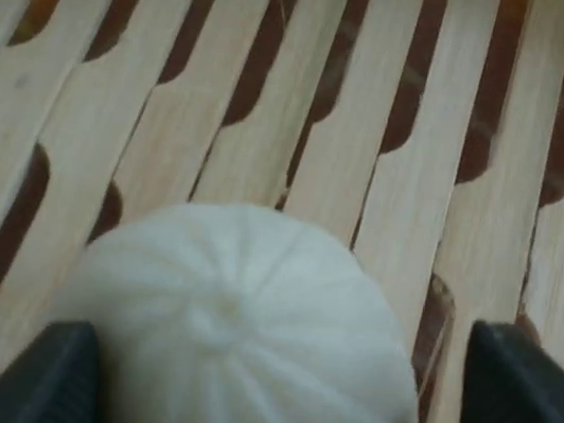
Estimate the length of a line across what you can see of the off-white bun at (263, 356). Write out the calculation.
True size: about 3.7 cm
Opposite edges: (102, 356), (409, 356)
Size in pixels = 409 - 102 = 307 px
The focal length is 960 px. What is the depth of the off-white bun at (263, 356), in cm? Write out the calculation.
Depth = focal length * true size / size in pixels = 960 * 3.7 / 307 = 11.6 cm
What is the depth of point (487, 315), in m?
0.146
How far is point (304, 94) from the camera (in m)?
0.163
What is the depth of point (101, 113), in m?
0.160
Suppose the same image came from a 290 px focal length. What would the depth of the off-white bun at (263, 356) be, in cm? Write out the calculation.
Depth = focal length * true size / size in pixels = 290 * 3.7 / 307 = 3.5 cm
